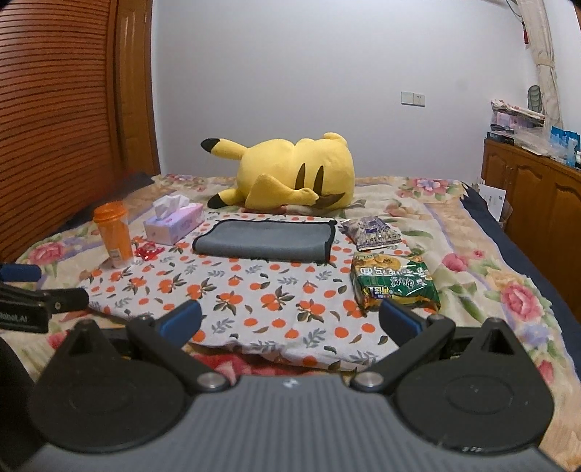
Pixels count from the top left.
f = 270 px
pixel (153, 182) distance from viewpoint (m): 1.077
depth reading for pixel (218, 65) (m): 1.645
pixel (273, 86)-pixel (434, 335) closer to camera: pixel (434, 335)
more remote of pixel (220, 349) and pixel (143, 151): pixel (143, 151)
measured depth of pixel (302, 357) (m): 0.333
